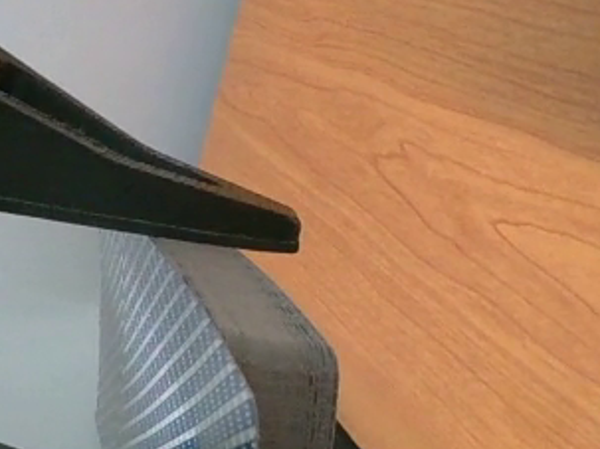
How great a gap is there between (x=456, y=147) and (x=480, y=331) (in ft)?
0.24

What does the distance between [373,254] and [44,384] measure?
0.37 meters

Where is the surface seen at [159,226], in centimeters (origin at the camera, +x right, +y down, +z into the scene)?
(-2.2, 0.0, 12.0)

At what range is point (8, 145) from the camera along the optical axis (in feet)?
0.36

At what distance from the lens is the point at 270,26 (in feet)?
1.53

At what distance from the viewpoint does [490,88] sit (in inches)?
11.93

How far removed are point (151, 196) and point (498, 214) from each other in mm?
199

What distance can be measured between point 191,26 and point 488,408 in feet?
1.19

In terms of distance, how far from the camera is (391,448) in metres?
0.33

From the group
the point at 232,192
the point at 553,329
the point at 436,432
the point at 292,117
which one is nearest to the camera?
the point at 232,192

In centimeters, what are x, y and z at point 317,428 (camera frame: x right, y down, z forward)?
(0.2, 1.9, 7.3)

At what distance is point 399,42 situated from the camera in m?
0.36

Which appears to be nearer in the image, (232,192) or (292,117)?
(232,192)

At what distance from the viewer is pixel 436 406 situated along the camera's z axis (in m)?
0.31

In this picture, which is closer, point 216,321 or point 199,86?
point 216,321

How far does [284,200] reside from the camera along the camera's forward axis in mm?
432

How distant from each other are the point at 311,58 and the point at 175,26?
16.0 centimetres

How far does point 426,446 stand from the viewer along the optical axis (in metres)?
0.31

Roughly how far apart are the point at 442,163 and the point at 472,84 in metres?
0.03

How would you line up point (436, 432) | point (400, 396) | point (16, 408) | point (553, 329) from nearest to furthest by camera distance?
point (553, 329)
point (436, 432)
point (400, 396)
point (16, 408)

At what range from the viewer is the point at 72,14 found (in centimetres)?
51.0

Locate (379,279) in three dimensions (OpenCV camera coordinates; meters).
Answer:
(0.035, 0.025, 0.351)

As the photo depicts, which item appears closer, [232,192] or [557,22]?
[232,192]
